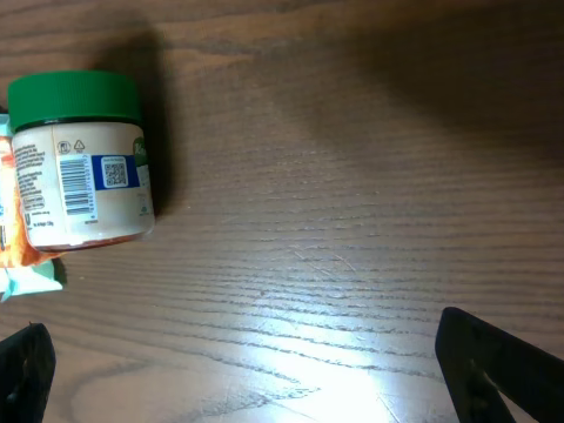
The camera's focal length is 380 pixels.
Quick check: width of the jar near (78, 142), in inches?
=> 2.4 inches.
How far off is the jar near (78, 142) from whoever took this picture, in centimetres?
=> 18.0 centimetres.
